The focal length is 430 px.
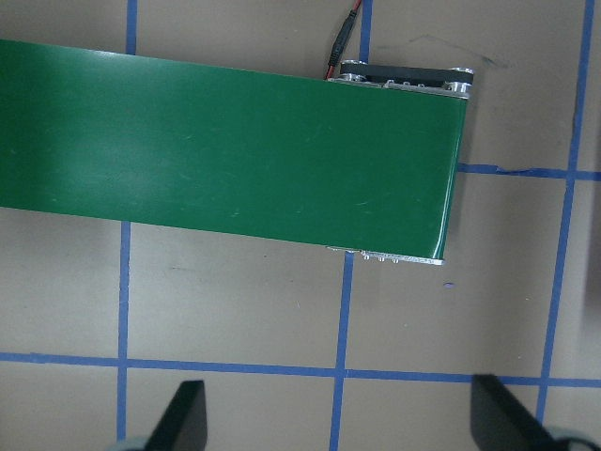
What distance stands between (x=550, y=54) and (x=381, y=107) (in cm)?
21.6

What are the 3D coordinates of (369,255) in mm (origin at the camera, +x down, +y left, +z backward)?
(32, -62, -422)

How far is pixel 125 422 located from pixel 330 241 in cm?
32.2

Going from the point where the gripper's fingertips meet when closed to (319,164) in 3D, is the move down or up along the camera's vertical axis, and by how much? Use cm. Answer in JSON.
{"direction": "up", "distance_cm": 11.4}

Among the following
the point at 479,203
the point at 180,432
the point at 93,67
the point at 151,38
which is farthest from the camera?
the point at 479,203

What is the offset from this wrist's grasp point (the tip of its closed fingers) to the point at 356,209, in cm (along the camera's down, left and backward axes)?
(-7.2, -3.6, -24.9)

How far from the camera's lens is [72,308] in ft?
1.565

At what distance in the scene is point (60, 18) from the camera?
444 millimetres

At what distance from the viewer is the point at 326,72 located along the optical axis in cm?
45.8

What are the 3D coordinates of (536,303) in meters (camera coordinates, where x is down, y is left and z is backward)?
(0.091, -0.262, -0.493)

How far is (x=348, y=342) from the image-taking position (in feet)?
1.611

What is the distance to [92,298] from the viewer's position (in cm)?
47.7

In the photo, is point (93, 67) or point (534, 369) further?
point (534, 369)

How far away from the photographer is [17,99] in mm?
390

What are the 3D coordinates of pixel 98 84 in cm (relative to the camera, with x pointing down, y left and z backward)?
(-12.5, 18.8, -39.1)

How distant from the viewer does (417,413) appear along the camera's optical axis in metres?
0.503

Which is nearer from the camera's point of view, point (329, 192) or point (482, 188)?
point (329, 192)

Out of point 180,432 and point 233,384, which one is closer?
point 180,432

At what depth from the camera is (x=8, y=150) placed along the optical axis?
1.298 feet

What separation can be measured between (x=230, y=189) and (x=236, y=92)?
0.289 ft

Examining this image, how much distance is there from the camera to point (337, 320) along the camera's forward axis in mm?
488

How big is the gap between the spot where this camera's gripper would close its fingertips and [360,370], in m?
0.356

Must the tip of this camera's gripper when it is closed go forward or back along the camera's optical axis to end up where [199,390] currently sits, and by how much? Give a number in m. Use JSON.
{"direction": "back", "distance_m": 0.022}

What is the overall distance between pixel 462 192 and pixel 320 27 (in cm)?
23.2

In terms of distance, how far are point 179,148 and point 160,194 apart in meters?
0.046

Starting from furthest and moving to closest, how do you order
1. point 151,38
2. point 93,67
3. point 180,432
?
point 151,38 → point 93,67 → point 180,432

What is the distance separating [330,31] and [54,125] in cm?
28.3
